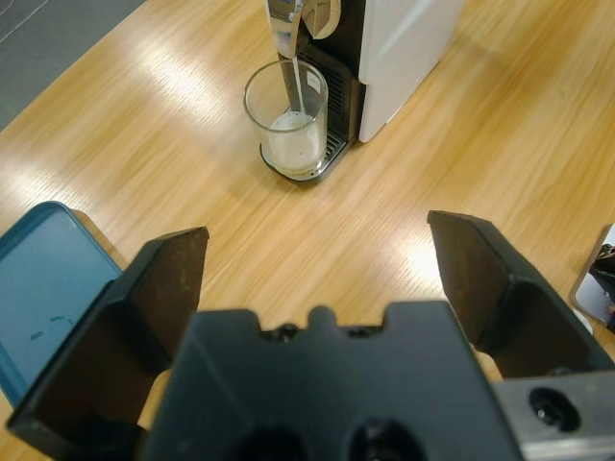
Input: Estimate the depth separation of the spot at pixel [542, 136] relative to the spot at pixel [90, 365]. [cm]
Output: 27.3 cm.
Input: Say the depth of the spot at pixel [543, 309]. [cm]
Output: 6.9 cm.
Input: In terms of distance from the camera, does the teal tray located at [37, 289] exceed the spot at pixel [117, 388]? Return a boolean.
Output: True
